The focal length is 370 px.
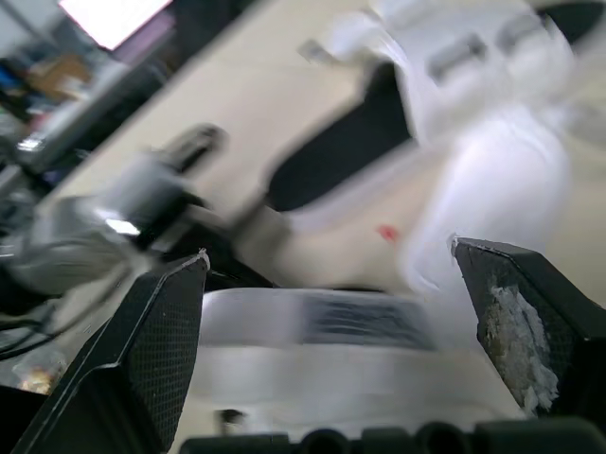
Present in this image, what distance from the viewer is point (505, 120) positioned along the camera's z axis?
0.15 m

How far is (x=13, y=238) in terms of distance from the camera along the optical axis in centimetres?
28.9

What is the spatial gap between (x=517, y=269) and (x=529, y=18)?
201 millimetres

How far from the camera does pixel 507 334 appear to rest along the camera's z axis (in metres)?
0.08

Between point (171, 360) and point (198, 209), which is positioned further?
point (198, 209)

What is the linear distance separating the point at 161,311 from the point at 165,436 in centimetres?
2.3

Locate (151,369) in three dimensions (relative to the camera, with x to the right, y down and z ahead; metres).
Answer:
(-0.028, 0.025, 0.066)

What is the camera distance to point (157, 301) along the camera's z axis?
71mm

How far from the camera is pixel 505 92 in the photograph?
22.1 cm

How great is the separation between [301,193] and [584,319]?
0.20 metres

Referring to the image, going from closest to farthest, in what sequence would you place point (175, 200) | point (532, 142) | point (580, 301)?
1. point (580, 301)
2. point (532, 142)
3. point (175, 200)

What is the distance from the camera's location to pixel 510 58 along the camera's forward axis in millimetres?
209

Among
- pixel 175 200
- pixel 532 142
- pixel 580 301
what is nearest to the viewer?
pixel 580 301

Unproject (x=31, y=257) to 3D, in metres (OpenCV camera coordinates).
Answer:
(-0.209, 0.022, 0.279)

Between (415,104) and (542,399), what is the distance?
191 mm

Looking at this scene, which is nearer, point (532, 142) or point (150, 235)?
point (532, 142)

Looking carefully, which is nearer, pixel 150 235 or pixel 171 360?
pixel 171 360

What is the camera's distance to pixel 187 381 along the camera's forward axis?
0.268 ft

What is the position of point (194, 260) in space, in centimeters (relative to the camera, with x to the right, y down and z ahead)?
(-2.9, 0.8, 9.6)

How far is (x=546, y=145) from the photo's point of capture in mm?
145

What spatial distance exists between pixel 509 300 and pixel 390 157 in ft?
0.59

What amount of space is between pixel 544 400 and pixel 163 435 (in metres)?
0.07

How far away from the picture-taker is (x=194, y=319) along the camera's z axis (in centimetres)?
9.0
